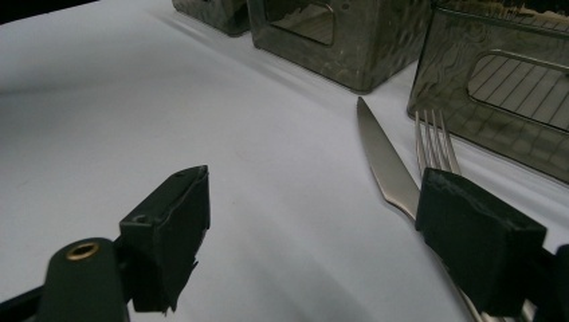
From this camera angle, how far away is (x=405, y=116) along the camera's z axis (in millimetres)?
216

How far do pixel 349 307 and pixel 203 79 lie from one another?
230 millimetres

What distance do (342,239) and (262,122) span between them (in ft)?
0.36

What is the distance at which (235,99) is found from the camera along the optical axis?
0.25m

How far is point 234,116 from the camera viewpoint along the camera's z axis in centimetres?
23.1

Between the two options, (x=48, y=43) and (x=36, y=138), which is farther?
(x=48, y=43)

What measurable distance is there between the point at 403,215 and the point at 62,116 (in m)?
0.28

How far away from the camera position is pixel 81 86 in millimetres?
285

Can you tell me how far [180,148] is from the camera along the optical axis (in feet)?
0.69

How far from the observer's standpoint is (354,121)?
0.22 m

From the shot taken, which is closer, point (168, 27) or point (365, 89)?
point (365, 89)

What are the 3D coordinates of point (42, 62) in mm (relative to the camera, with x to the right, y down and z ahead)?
(-275, -112, 329)

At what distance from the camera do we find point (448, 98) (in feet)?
0.61

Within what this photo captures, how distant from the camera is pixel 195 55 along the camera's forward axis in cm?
31.3

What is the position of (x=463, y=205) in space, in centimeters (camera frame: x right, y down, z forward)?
(4.7, 1.2, 7.6)

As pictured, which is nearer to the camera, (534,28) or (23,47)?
(534,28)

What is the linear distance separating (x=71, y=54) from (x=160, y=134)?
0.22m

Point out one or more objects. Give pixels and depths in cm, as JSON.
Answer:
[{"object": "knife", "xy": [380, 157], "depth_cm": 18.5}, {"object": "bins", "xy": [349, 40], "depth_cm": 21.7}, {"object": "fork", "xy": [434, 144], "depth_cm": 19.4}]
